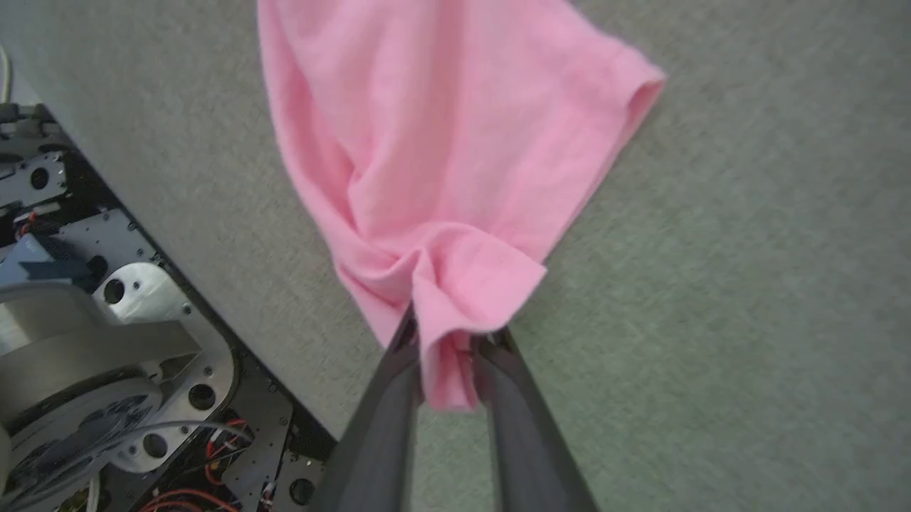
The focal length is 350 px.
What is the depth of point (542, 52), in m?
0.109
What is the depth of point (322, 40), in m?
0.116
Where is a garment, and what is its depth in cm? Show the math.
Location: (460, 107)
Endpoints: (263, 64), (558, 239)
Span in pixels = √((558 − 263)² + (239 − 64)²) = 343 px
True span ≈ 11.7 cm
Depth = focal length × true span ÷ span in pixels = 350 × 11.7 ÷ 343 = 11.9 cm
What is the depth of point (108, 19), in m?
0.134
